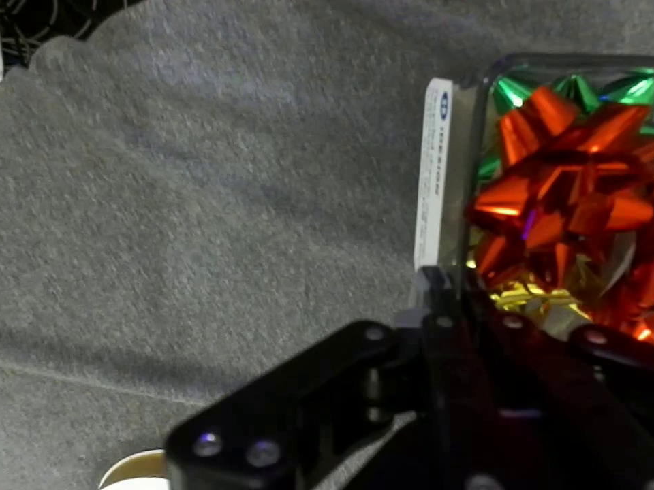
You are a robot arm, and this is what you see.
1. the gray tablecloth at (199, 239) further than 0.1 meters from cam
yes
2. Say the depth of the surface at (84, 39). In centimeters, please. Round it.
24 centimeters
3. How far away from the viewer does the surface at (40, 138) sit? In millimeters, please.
243 millimeters
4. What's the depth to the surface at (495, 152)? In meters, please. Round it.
0.16 meters
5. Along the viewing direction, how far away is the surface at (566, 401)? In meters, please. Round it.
0.09 meters
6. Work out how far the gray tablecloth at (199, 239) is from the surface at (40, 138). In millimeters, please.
84 millimeters
